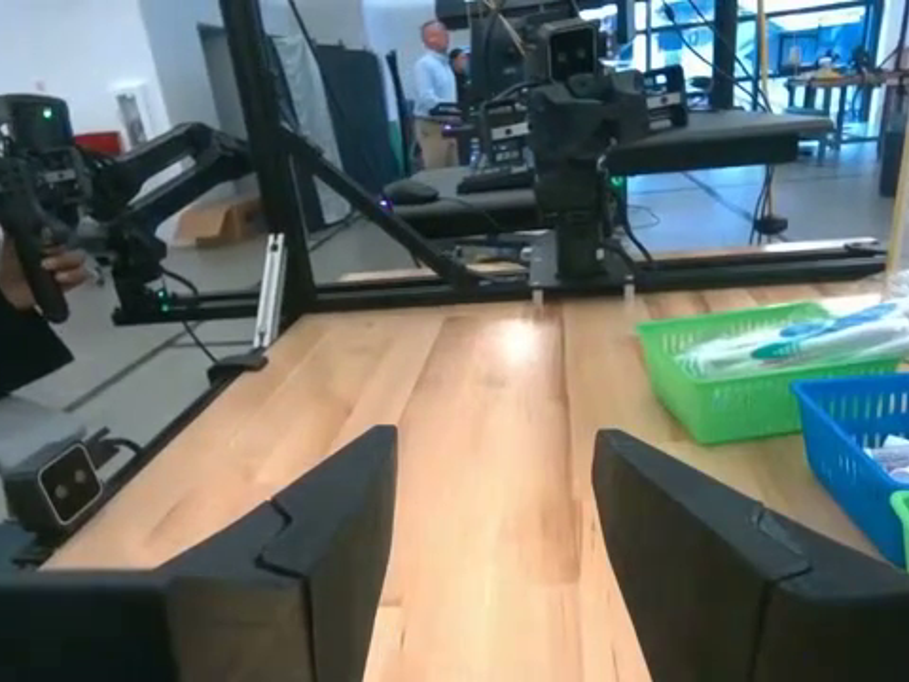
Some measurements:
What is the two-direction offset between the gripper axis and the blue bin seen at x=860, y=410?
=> Right by 24.0 cm, down by 11.3 cm.
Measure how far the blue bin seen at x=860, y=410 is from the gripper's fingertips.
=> 35.7 cm.
